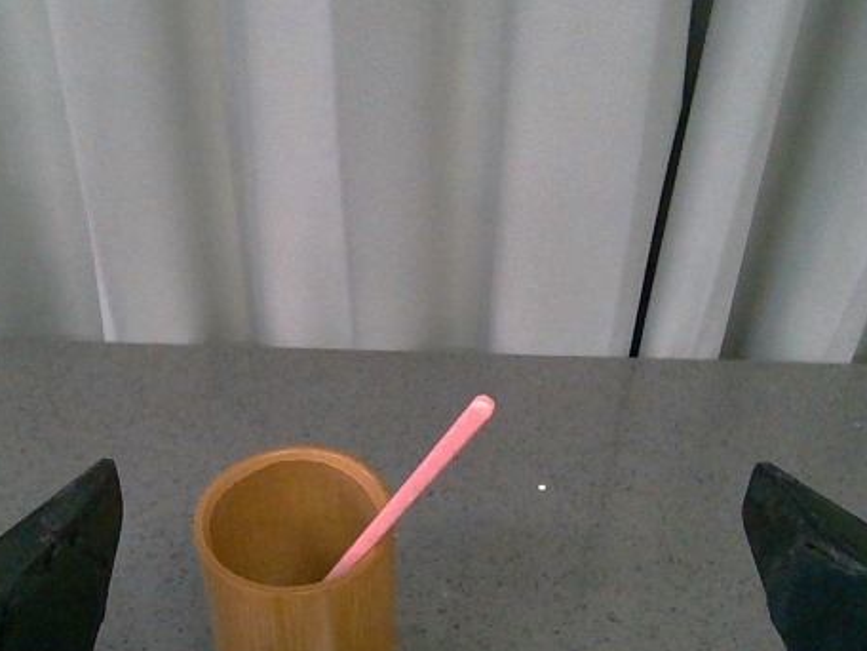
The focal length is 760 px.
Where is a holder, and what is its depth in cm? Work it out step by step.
Pixel: (295, 606)
Opposite edges: (211, 606), (392, 601)
Apparent span = √((392 − 211)² + (606 − 601)²) = 181 px
Real span ≈ 7.2 cm
Depth = focal length × real span ÷ apparent span = 760 × 7.2 ÷ 181 = 30.2 cm
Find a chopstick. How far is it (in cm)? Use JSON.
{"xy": [415, 482], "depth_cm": 26.1}
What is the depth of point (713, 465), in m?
0.517
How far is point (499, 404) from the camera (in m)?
0.581
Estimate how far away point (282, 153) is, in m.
0.571
